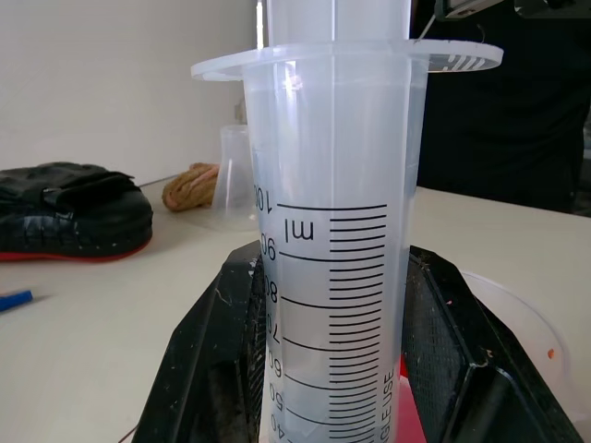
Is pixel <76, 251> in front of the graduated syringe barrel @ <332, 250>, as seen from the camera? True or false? False.
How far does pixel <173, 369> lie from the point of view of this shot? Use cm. 6.0 centimetres.
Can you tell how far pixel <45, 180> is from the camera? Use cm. 43.2 centimetres.
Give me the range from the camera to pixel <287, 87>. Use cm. 6.7 centimetres.
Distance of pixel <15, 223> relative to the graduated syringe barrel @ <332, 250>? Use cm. 42.6 centimetres.
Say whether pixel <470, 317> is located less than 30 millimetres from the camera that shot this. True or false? False.
